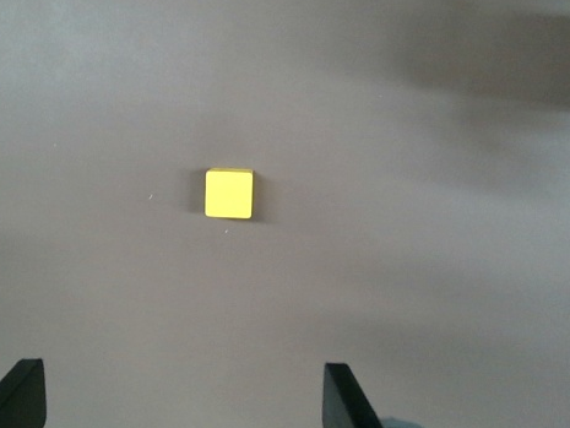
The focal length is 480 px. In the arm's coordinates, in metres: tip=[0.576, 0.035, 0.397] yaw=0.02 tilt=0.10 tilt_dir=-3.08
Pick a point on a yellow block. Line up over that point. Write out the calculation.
Yellow block: at (229, 187)
Going straight down, the gripper lands at: (239, 217)
Gap right in the picture ≈ -0.009 m
Gap up in the picture ≈ 0.033 m
Picture right, in the arm's axes = (cos(yaw), sin(yaw)) = (cos(0.02), sin(0.02)) = (1.000, 0.020)
Picture up, in the arm's axes = (-sin(yaw), cos(yaw)) = (-0.020, 1.000)
Move = gap right * picture right + gap up * picture up = -0.009 * (1.000, 0.020) + 0.033 * (-0.020, 1.000) = (-0.010, 0.033) m
Target = tip + move = (0.576, 0.035) + (-0.010, 0.033) = (0.566, 0.068) m
Distance to move = sqrt((-0.010)^2 + 0.033^2) = 0.034 m
Already lined up (within 0.02 m)? 0.034 >= 0.02, so no
